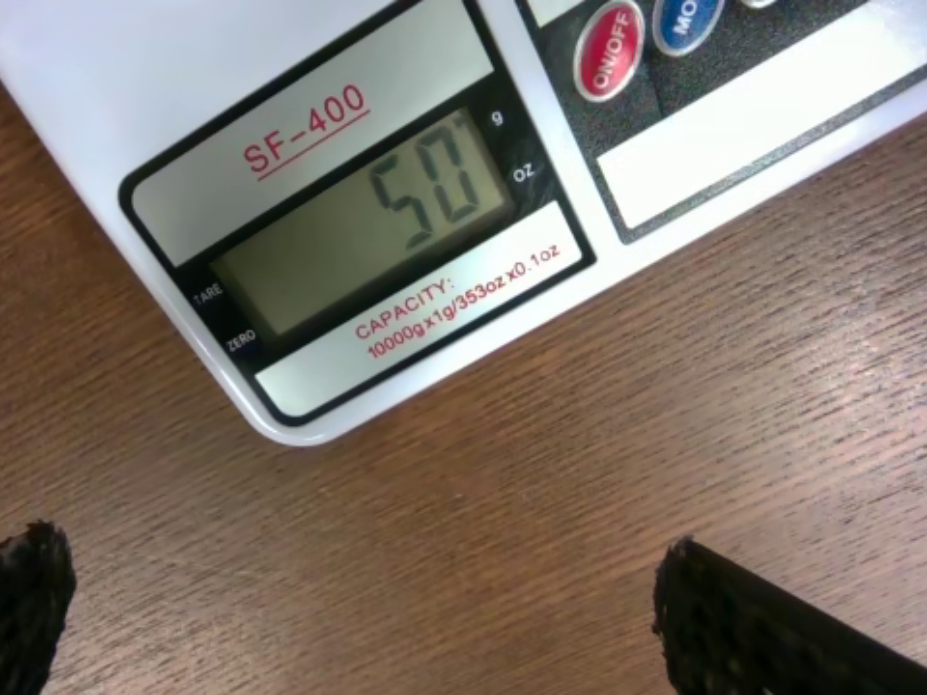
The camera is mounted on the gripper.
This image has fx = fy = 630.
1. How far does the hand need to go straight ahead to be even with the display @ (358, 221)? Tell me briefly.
0.039 m forward.
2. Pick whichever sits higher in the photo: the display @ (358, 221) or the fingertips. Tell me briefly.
The display @ (358, 221) is higher in the photo.
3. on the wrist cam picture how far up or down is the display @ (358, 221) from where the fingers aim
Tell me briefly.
Estimate: 0.044 m up.
